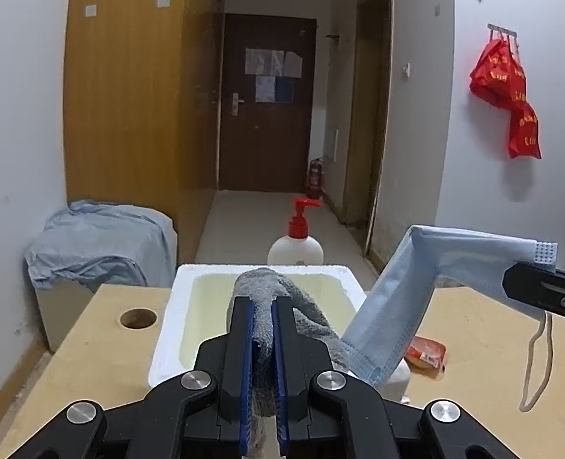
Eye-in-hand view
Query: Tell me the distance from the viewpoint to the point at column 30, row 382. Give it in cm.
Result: 117.0 centimetres or so.
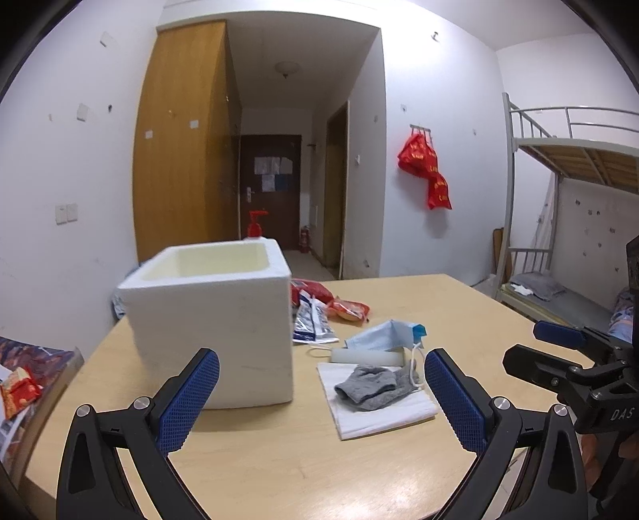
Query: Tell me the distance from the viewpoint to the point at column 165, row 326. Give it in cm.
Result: 19.7 centimetres or so.
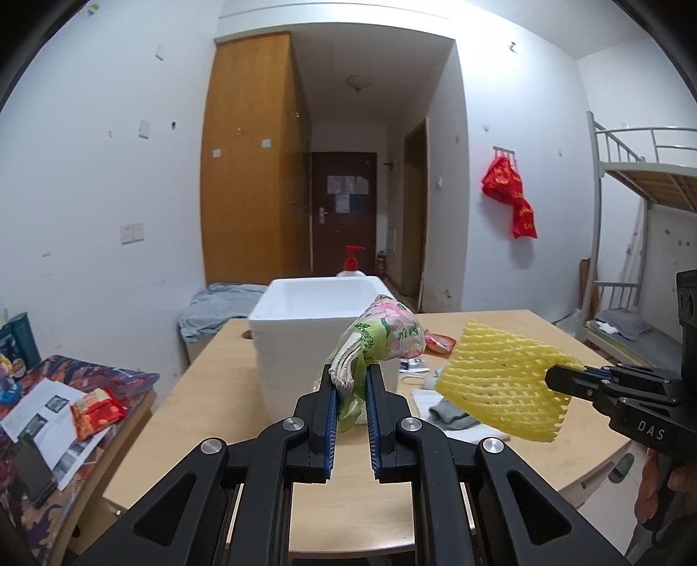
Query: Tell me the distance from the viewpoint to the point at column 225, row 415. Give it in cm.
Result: 34.1 centimetres or so.
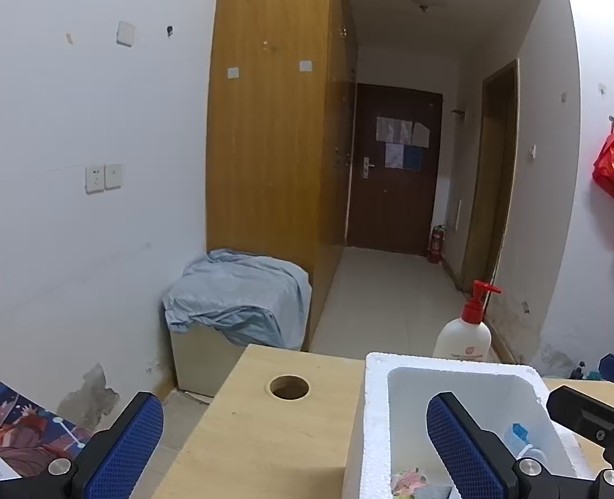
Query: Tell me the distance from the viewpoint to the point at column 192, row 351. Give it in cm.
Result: 134.0 centimetres or so.
